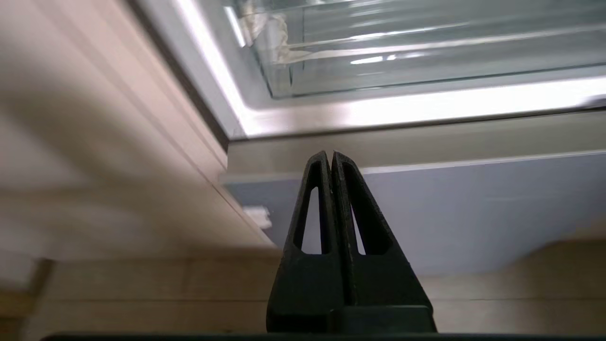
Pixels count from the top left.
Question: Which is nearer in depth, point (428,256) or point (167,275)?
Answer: Point (428,256).

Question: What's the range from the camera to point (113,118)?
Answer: ~44.5 centimetres.

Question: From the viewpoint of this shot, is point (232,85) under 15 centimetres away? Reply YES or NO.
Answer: NO.

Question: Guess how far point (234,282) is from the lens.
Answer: ~115.5 centimetres.

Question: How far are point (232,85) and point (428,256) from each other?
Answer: ~69.7 centimetres.

